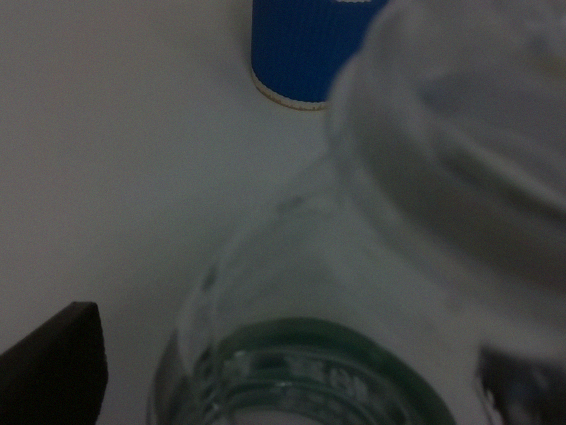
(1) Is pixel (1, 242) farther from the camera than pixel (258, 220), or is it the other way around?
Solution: pixel (258, 220)
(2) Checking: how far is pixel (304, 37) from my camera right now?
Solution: around 20.5 centimeters
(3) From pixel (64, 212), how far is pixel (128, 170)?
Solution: around 3.4 centimeters
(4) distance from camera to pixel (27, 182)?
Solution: around 18.7 centimeters
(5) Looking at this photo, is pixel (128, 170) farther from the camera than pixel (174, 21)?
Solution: no
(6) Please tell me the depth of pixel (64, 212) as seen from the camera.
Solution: around 18.2 centimeters
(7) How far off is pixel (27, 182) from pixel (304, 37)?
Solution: around 13.6 centimeters
